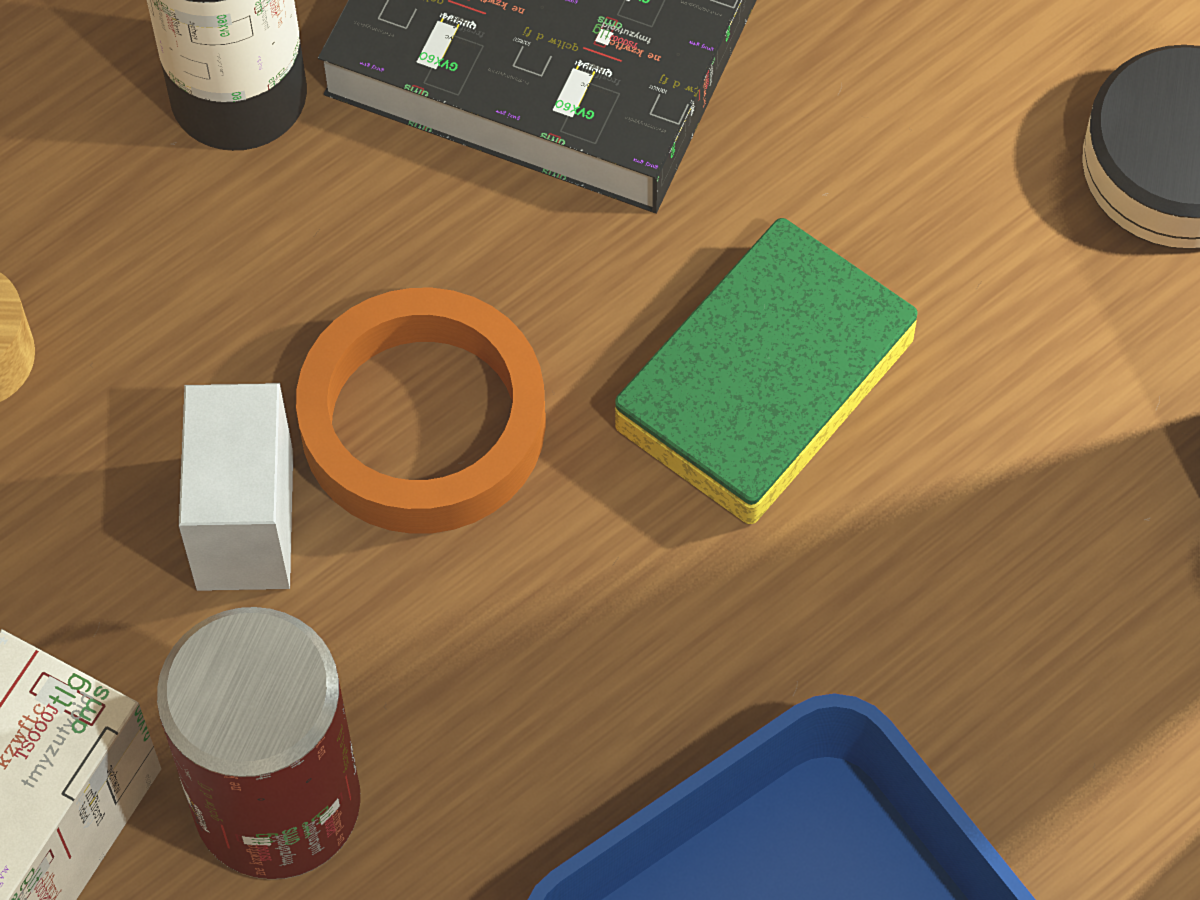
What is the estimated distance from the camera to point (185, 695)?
48.79 inches

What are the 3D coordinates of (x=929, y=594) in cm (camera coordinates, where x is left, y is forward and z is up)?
(-13.3, 138.8, -5.8)

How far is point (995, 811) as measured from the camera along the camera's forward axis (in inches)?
53.03

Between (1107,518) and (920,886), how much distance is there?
0.179 m

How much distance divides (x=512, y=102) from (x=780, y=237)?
0.424ft

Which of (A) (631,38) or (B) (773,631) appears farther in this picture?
(A) (631,38)

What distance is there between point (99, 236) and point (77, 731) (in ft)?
0.869

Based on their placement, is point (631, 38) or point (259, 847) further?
point (631, 38)

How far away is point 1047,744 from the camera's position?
1.359 m

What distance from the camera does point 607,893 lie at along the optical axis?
132.7cm

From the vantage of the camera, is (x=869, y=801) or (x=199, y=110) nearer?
(x=869, y=801)

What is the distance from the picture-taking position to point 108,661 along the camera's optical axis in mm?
1377

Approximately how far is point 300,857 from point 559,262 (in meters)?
0.291

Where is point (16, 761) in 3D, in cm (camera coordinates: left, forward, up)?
(21.8, 128.2, -11.6)

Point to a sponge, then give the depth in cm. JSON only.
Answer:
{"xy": [765, 370], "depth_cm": 140.4}

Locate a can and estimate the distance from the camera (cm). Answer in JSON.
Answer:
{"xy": [261, 741], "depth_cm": 123.1}

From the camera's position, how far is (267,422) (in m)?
1.352

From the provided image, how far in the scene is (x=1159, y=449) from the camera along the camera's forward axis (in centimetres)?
141.6

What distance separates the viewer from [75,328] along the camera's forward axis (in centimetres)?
144.4
